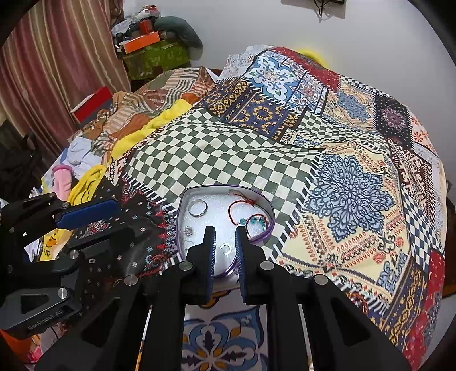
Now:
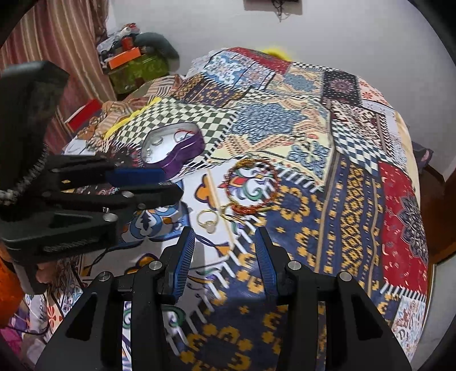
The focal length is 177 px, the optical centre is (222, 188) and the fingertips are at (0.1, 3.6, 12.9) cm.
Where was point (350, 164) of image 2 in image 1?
[415, 270]
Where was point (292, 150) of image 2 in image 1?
[383, 270]
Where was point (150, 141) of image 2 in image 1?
[188, 209]
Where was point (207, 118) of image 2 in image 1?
[271, 171]
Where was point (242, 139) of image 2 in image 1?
[322, 225]
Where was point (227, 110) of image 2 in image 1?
[298, 160]
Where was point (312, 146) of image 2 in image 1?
[398, 259]
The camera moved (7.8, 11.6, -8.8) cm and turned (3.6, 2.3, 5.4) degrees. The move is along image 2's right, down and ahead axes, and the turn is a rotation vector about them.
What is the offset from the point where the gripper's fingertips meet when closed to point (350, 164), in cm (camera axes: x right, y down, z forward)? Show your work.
In image 1: (415, 270)
Lens distortion: too large to triangulate
Estimated depth: about 18.7 cm
Right of the camera: about 16.9 cm
Down from the camera: about -3.2 cm
From the fingertips = (right, down, depth) - fingertips = (16.9, -3.2, 18.7) - (0.1, 3.6, 12.9) = (16.8, -6.8, 5.8) cm
Between the fingers? no
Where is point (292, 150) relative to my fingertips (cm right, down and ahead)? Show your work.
In image 1: (383, 270)
Lens distortion: too large to triangulate
Estimated depth: about 19.3 cm
Right of the camera: about 8.3 cm
Down from the camera: about -4.5 cm
From the fingertips = (right, down, depth) - fingertips = (8.3, -4.5, 19.3) - (0.1, 3.6, 12.9) = (8.2, -8.1, 6.4) cm
Between the fingers? no
